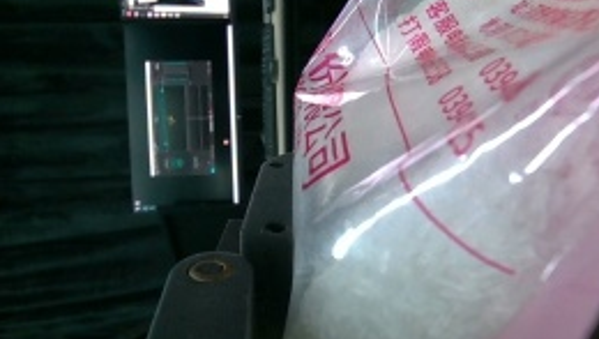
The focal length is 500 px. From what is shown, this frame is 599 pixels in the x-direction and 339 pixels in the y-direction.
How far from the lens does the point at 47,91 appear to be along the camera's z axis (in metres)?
2.122

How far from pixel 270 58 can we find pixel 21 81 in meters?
1.161

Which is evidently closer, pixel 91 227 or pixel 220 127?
pixel 220 127

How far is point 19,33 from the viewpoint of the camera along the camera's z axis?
2.101 meters

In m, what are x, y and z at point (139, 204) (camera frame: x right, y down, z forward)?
(-0.571, 0.127, 1.840)

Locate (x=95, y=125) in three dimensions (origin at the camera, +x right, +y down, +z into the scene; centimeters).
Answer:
(-83.5, -17.8, 213.6)

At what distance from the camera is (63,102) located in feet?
6.976

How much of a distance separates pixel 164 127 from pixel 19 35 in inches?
31.80

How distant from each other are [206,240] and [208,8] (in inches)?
32.33

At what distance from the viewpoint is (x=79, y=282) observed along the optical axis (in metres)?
2.197

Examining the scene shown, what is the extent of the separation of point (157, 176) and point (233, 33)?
57.2 cm

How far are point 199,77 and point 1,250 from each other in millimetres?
1193

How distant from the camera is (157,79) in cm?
179.3

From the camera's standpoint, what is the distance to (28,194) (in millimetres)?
2162

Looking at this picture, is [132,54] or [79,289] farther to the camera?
[79,289]

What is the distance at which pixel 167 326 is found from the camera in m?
0.065

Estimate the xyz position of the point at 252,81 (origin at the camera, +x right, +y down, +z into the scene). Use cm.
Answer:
(-16.3, -31.0, 182.0)

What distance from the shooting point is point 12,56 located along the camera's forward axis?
6.919ft

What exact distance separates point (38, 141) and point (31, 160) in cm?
8.3

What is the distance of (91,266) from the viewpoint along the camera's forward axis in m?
2.192

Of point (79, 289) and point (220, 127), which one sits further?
point (79, 289)
